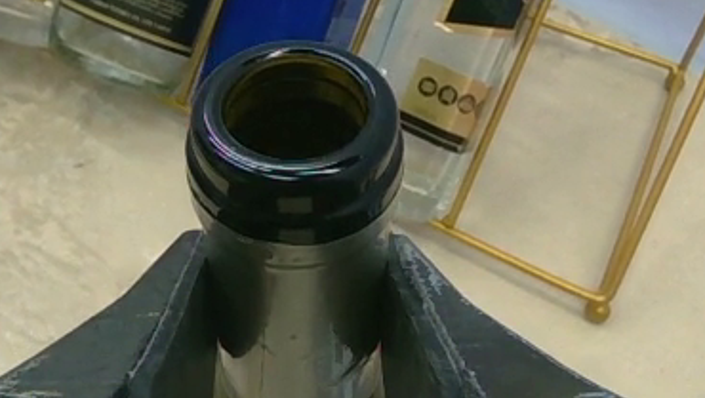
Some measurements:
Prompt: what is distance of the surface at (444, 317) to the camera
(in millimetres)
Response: 107 mm

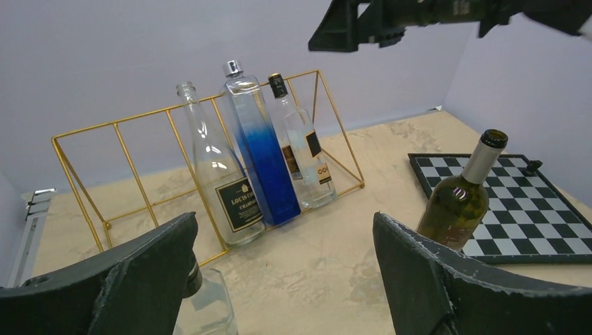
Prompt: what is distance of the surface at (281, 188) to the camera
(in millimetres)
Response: 571 mm

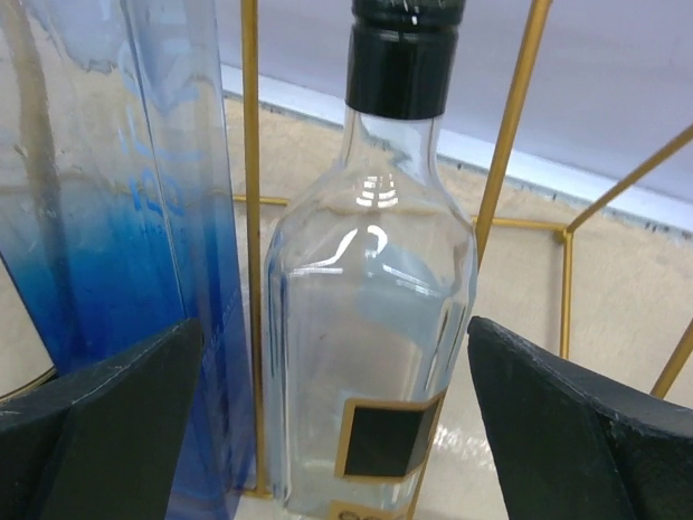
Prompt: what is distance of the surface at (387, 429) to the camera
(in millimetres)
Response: 173 mm

